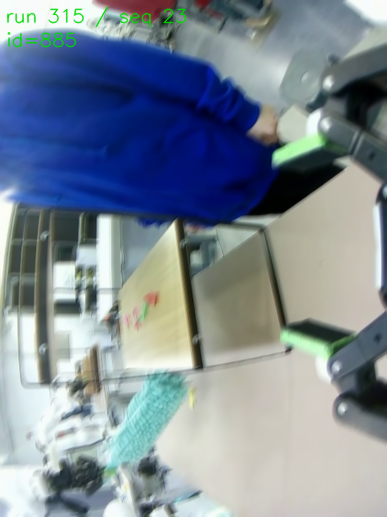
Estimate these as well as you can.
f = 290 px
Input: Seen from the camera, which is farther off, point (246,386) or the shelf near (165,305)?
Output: point (246,386)
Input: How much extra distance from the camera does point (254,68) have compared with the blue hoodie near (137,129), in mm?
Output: about 1467 millimeters
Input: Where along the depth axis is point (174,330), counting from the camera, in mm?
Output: about 397 millimeters
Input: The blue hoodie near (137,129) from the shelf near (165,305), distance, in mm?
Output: about 266 millimeters
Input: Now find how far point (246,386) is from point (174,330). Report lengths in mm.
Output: about 209 millimeters
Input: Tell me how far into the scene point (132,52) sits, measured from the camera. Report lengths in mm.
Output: about 317 millimeters
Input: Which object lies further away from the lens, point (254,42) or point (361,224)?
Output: point (254,42)
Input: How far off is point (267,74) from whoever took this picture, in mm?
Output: about 1734 millimeters
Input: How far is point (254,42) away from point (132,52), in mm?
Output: about 2166 millimeters
